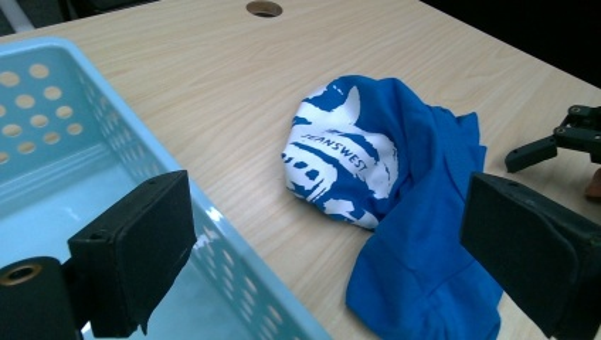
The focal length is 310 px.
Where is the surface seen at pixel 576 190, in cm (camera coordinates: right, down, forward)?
(25.5, 1.9, 28.3)

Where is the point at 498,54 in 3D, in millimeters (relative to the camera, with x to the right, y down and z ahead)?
(278, -163, 429)

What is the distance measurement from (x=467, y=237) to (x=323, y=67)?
0.965 feet

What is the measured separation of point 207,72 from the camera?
31.7 cm

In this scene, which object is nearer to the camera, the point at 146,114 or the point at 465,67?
the point at 146,114

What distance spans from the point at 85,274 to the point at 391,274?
15.2cm

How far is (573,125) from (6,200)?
43.9 cm

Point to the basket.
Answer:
(114,135)

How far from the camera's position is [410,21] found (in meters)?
0.456

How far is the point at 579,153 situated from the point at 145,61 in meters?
0.458

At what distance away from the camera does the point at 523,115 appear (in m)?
0.346

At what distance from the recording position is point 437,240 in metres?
0.175

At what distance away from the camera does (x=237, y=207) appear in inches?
8.84

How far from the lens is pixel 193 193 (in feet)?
0.432

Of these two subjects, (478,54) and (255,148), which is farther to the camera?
(478,54)

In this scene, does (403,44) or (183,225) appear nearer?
(183,225)

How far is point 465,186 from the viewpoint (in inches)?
7.12

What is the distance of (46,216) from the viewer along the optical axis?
0.201 meters
